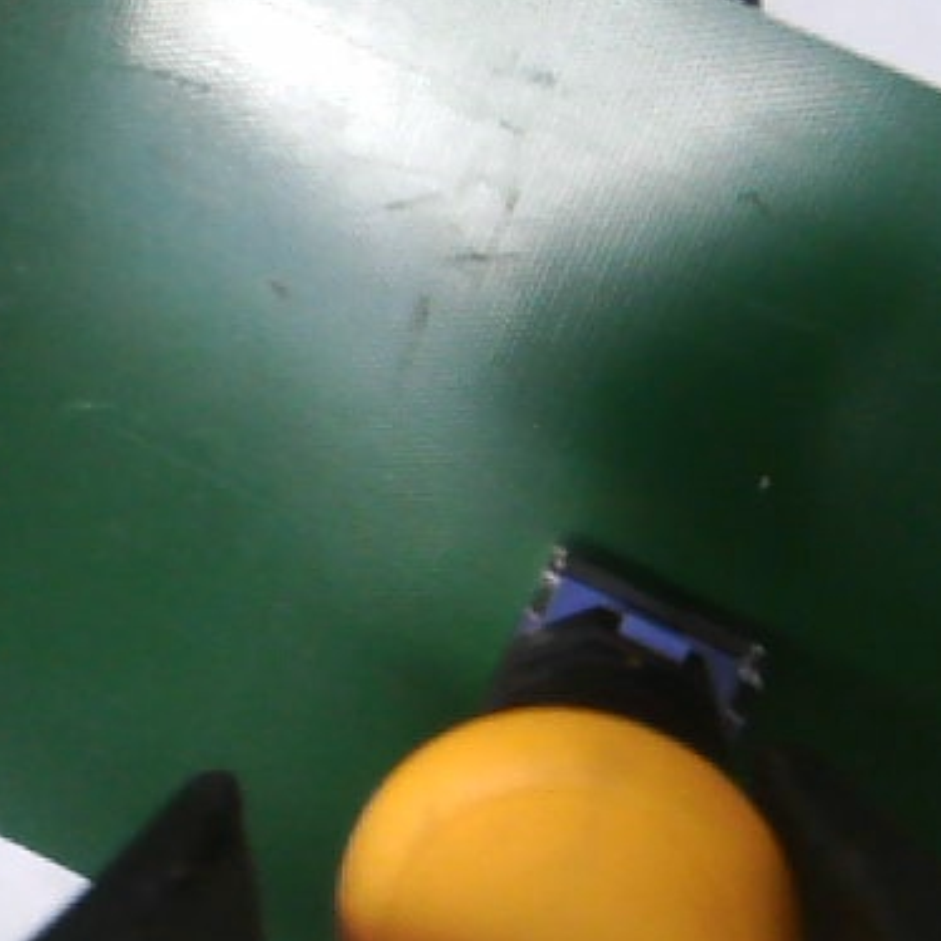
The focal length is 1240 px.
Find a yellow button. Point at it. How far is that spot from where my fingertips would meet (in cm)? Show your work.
Where the fingertips would meet: pixel (517, 859), depth ≈ 11.7 cm
Yellow button: pixel (569, 922), depth ≈ 9.0 cm
Forward = object depth − fingertip depth = 9.0 − 11.7 = -2.7 cm
Right of the fingertips ≈ 0.3 cm
Down from the fingertips ≈ -0.3 cm
Straight-line distance = √(forward² + right² + down²) = √((-2.7)² + 0.3² + (-0.3)²) = 2.7 cm
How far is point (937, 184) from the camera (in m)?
0.155
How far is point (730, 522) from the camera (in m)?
0.165
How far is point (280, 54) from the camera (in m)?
0.164
